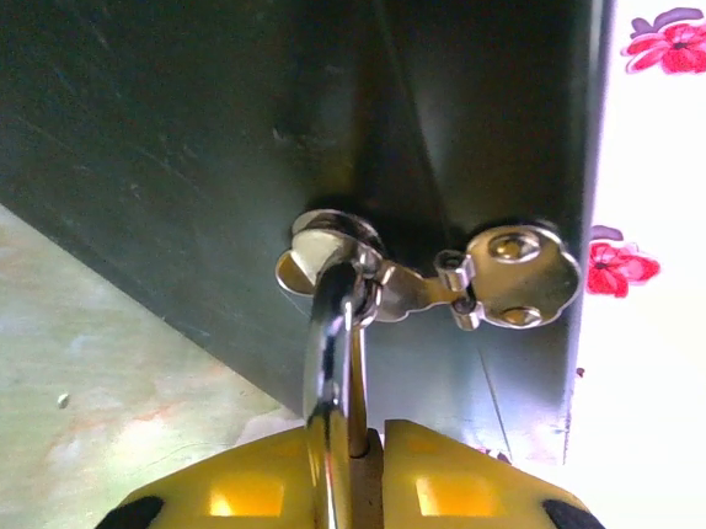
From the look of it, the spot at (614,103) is 593 millimetres from the camera.
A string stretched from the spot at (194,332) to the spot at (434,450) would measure 63 millimetres.
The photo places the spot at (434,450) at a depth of 77 millimetres.
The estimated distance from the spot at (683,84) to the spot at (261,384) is 642 millimetres.
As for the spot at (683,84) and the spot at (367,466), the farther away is the spot at (683,84).
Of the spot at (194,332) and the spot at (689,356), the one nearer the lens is the spot at (194,332).
